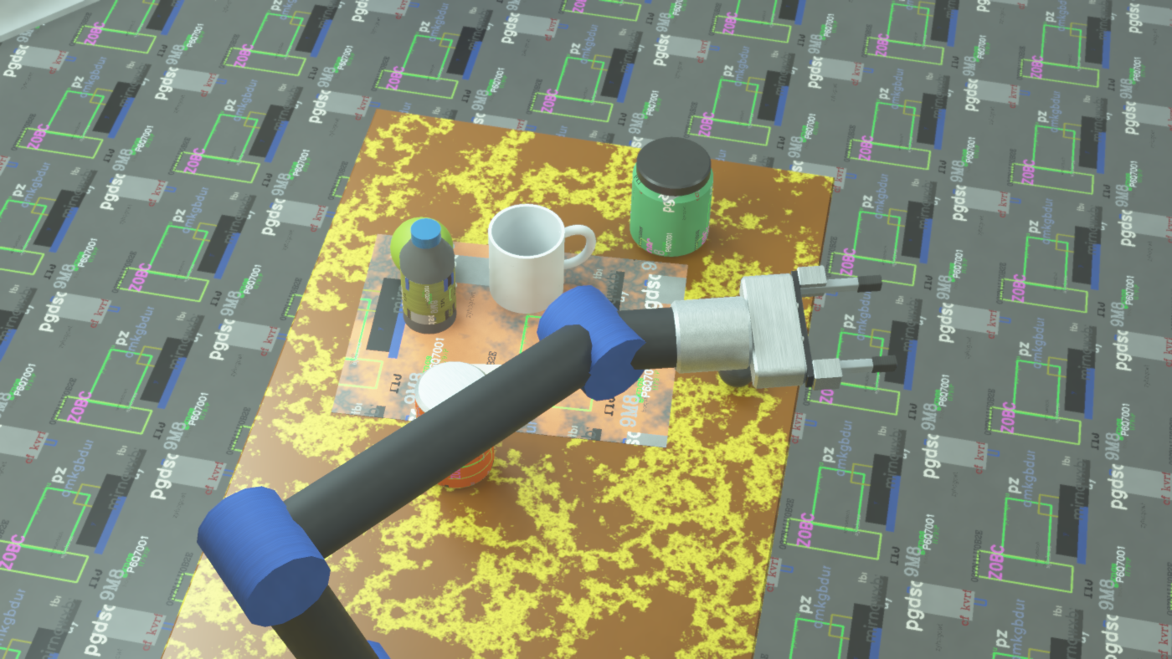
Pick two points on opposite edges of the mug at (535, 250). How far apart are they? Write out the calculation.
Actual span ≈ 11.2 cm
Edge pixels: (508, 310), (553, 211)
Apparent span = √((553 − 508)² + (310 − 211)²) = 109 px
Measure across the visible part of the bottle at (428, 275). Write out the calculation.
Actual span ≈ 5.4 cm
Edge pixels: (401, 277), (455, 274)
Apparent span = √((455 − 401)² + (277 − 274)²) = 54 px
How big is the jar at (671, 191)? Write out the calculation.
Actual span ≈ 12.6 cm
Edge pixels: (668, 256), (674, 137)
Apparent span = √((674 − 668)² + (256 − 137)²) = 119 px
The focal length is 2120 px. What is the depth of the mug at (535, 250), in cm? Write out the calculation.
Depth = focal length × actual span ÷ apparent span = 2120 × 11.2 ÷ 109 = 217.8 cm
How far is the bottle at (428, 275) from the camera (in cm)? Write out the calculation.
Depth = focal length × actual span ÷ apparent span = 2120 × 5.4 ÷ 54 = 212.0 cm
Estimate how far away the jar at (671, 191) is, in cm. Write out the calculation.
Depth = focal length × actual span ÷ apparent span = 2120 × 12.6 ÷ 119 = 224.5 cm
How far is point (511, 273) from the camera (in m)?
2.168
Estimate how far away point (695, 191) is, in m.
2.204
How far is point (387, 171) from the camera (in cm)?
234.8
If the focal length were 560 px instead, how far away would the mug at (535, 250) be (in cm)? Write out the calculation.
Depth = focal length × actual span ÷ apparent span = 560 × 11.2 ÷ 109 = 57.5 cm
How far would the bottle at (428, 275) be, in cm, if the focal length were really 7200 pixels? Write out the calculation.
Depth = focal length × actual span ÷ apparent span = 7200 × 5.4 ÷ 54 = 720.0 cm
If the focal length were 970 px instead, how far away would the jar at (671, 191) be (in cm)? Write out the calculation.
Depth = focal length × actual span ÷ apparent span = 970 × 12.6 ÷ 119 = 102.7 cm
